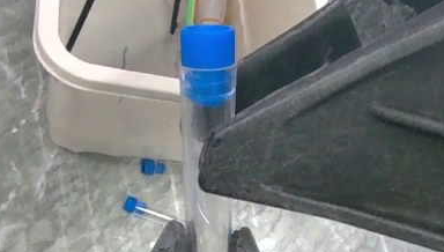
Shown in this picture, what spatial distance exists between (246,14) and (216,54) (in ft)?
1.403

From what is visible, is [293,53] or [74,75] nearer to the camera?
[293,53]

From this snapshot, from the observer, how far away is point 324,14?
5.37 inches

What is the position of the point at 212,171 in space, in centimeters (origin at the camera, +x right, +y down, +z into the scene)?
(-0.2, 0.9, 9.7)

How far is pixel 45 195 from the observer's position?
0.390 meters

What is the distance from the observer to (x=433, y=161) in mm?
101

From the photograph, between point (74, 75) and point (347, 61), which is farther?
point (74, 75)

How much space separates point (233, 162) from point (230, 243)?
1.29 inches

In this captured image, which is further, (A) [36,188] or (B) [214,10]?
(B) [214,10]

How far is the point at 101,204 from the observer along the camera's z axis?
1.329 feet

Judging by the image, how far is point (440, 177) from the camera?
0.335 ft

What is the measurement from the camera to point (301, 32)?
0.136 meters

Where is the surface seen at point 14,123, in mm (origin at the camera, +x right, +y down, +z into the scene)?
(-167, -2, 409)

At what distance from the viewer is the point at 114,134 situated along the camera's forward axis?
1.242 feet

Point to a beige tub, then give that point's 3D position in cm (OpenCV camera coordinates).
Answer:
[92, 92], at (-7.9, -2.0, 31.4)

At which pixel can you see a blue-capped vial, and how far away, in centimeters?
(208, 92), 10.1 centimeters

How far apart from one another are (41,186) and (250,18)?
0.841 ft

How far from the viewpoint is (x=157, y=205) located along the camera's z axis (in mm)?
425

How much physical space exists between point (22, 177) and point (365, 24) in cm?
32.5
